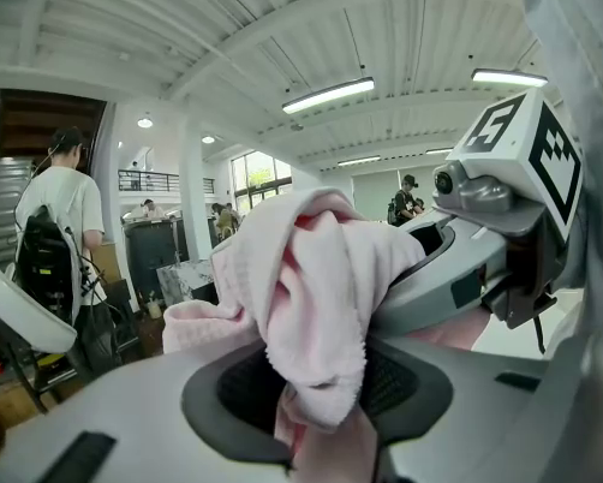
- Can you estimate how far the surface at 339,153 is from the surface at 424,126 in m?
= 2.17
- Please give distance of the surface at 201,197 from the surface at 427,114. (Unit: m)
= 4.07
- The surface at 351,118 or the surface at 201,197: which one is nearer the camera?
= surface at 201,197
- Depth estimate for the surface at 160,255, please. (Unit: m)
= 1.84
